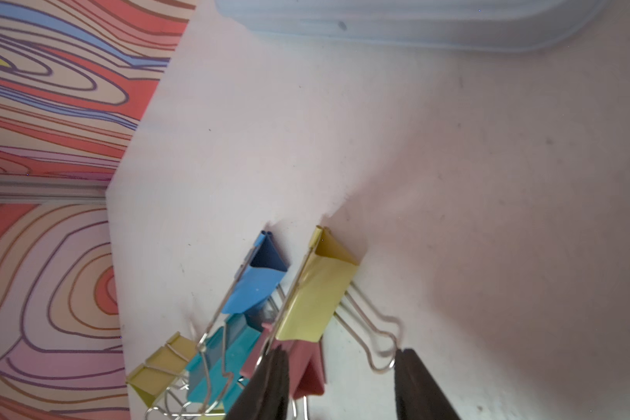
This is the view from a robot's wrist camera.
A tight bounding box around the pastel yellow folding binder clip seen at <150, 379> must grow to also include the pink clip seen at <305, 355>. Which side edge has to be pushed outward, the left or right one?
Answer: Right
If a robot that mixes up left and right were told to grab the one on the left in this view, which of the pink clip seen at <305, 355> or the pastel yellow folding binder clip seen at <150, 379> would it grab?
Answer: The pink clip
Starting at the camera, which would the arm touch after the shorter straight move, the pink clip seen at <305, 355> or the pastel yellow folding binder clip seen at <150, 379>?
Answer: The pink clip
